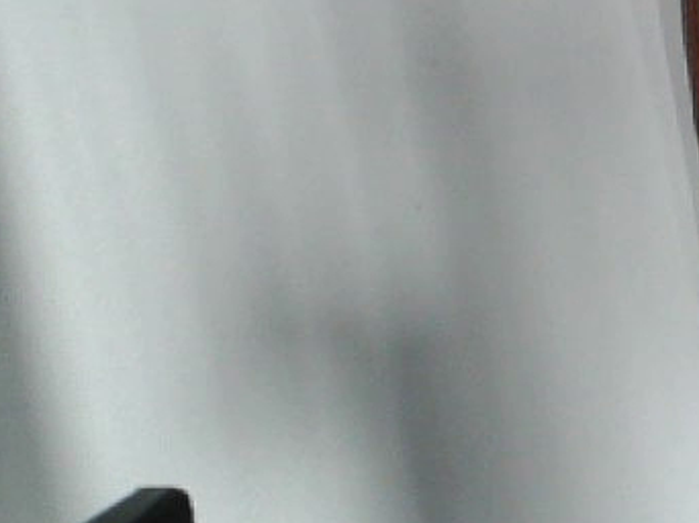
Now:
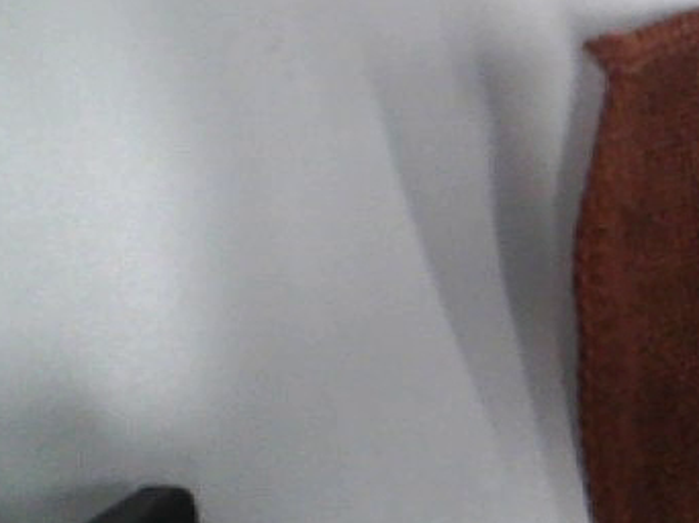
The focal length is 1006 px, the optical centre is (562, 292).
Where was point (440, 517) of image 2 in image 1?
[598, 71]
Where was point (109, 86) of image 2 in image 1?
out of view
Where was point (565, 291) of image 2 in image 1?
out of view
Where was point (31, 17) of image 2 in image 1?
out of view
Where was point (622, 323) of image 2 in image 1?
out of view
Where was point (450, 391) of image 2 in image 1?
out of view
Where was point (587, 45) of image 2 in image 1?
out of view
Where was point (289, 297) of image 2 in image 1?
out of view
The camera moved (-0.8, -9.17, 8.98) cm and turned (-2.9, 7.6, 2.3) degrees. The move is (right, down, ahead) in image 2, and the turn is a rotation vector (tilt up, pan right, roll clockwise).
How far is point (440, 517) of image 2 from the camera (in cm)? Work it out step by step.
Same point in image 1: (598, 71)
Lens distortion: small
Corrected for the turn = (598, 71) rotated by (2.9, -7.6, -2.3) degrees = (454, 17)
Shift in y = 17 - 517 = -500 px
Pixels from centre = 17 - 292 = -275 px
Depth = (focal length * move down - pixels from centre * move ahead) / shift = (1006 * (-9.17) - (-275) * 8.98) / (-500) = (-9225.02 - (-2469.5)) / (-500) = -6755.52 / (-500) = 13.5 cm
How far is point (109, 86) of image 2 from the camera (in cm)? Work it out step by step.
Same point in image 1: out of view, so can't triangulate
Depth by eye ≈ 12.0 cm
